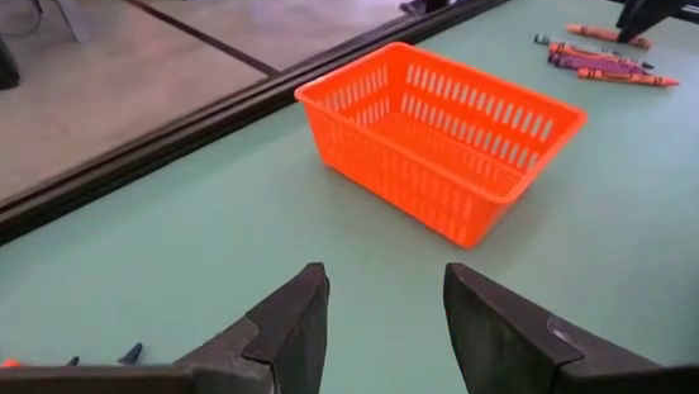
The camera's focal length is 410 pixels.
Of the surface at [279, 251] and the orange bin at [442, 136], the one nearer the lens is the surface at [279, 251].
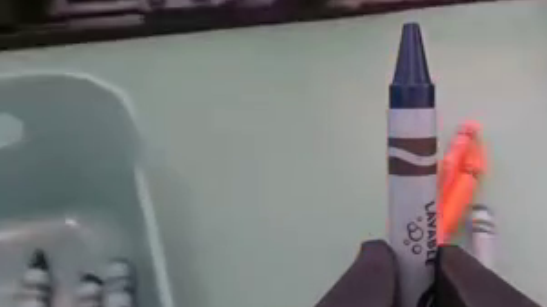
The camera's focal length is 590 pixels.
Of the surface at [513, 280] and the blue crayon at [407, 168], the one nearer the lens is the blue crayon at [407, 168].
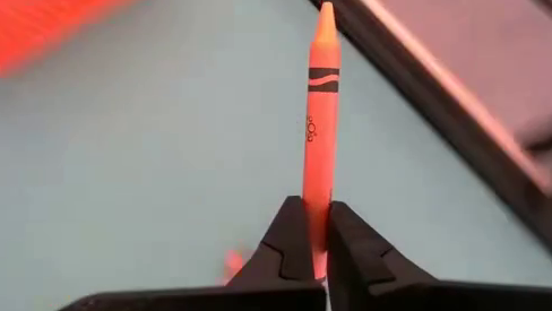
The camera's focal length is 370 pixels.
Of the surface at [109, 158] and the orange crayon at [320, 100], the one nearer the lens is the orange crayon at [320, 100].
